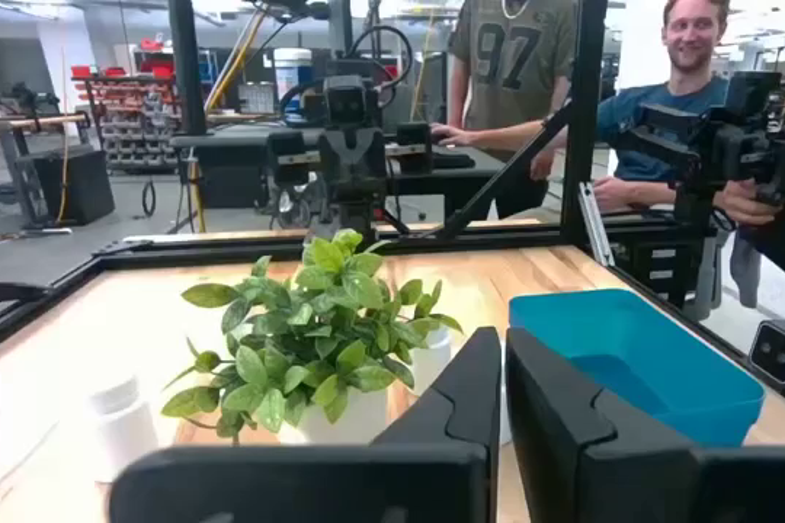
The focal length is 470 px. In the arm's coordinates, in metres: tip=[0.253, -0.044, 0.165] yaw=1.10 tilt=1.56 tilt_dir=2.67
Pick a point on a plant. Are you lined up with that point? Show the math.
Plant: pixel (311, 342)
Spot straight below the gripper: below the picture
Error right in the picture ≈ -0.094 m
Error up in the picture ≈ 0.141 m
Picture right, in the arm's axes = (cos(yaw), sin(yaw)) = (cos(1.10), sin(1.10)) = (0.454, 0.891)
Picture up, in the arm's axes = (-sin(yaw), cos(yaw)) = (-0.891, 0.454)
Move = error right · picture right + error up · picture up = -0.094 · (0.454, 0.891) + 0.141 · (-0.891, 0.454) = (-0.168, -0.020) m
Target = tip + move = (0.253, -0.044) + (-0.168, -0.020) = (0.085, -0.064) m
Distance to move = √((-0.168)² + (-0.020)²) = 0.169 m
Lined up (within 0.02 m)? 0.169 ≥ 0.02, so no
